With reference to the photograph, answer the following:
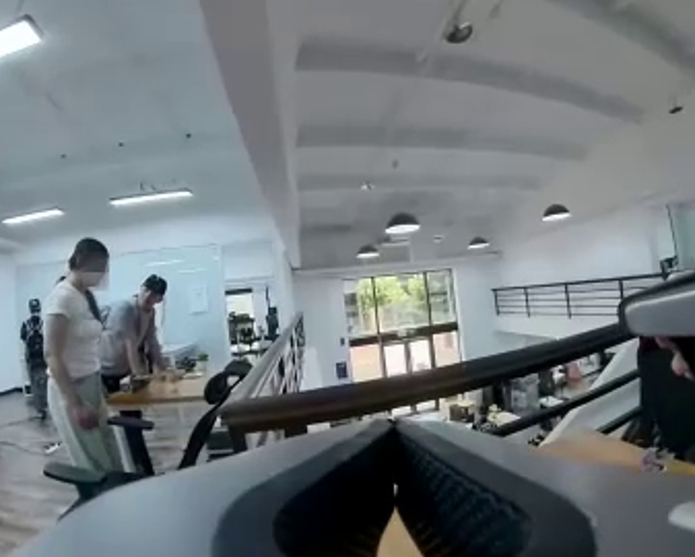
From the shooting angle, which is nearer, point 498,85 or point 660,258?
point 498,85

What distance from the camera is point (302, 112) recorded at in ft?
12.59

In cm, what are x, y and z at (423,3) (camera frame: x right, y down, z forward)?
(60.3, -251.2, 220.1)

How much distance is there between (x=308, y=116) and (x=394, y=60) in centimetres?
143.8

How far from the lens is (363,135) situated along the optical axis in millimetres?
4405

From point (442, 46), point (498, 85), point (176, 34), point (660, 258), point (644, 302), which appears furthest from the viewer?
point (660, 258)

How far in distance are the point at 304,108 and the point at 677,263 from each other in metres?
7.25

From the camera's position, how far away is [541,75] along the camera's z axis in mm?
3079

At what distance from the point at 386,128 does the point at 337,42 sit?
71.70 inches

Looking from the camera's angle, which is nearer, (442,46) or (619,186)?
(442,46)

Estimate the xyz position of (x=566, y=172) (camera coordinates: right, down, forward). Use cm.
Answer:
(469.8, -235.5, 553.8)

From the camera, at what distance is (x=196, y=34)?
7.844ft

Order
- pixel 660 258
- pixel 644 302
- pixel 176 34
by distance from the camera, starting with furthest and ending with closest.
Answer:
pixel 660 258, pixel 176 34, pixel 644 302

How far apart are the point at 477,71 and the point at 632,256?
15.066 ft

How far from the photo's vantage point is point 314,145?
4.33 meters

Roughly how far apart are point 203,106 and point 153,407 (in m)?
3.48

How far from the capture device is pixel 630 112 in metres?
3.50

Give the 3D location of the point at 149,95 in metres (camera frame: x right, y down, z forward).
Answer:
(-2.383, -2.096, 3.106)

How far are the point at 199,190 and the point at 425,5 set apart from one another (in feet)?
14.59

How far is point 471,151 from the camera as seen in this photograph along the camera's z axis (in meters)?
4.81

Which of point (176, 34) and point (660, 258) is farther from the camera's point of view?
point (660, 258)

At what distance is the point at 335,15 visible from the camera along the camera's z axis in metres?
2.37

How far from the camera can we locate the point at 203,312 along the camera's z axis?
502.4 cm
